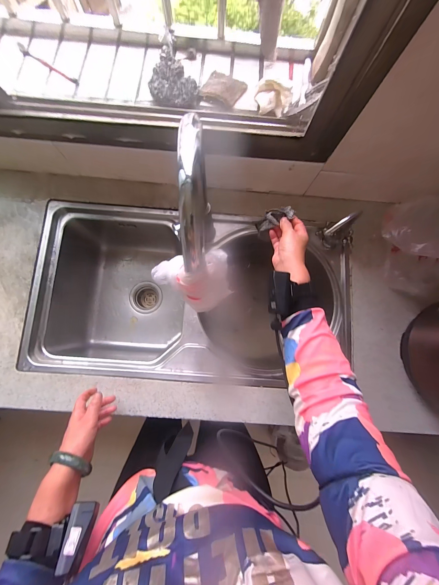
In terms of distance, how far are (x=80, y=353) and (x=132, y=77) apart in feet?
2.423

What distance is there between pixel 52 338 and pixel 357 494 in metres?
0.685

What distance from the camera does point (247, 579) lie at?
0.179 metres

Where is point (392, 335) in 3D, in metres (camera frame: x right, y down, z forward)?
(0.438, 0.110, 0.590)

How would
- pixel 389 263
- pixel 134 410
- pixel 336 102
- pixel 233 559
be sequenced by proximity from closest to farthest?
pixel 233 559, pixel 336 102, pixel 134 410, pixel 389 263

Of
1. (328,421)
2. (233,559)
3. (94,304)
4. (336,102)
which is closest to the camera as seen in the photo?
(233,559)

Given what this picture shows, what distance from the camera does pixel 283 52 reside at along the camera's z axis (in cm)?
55.5

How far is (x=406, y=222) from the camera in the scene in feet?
1.520

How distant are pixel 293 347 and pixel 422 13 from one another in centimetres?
43.8

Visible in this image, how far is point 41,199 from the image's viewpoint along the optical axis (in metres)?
0.607

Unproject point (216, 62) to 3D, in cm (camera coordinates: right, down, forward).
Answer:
(-0.7, -54.2, 54.8)

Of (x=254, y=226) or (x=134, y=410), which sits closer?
(x=134, y=410)

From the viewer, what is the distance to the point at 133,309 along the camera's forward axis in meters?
0.793

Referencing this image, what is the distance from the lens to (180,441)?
0.431 metres

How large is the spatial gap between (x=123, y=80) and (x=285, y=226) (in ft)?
1.617

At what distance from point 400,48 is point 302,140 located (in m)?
0.171

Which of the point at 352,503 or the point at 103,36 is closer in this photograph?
the point at 352,503

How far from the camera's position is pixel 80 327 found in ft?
2.349

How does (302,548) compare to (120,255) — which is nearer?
(302,548)

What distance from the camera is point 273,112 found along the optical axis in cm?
51.3

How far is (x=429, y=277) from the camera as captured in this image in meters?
0.563

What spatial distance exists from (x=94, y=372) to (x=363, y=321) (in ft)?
2.218

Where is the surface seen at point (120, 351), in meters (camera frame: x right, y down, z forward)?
(-0.321, 0.191, 0.751)
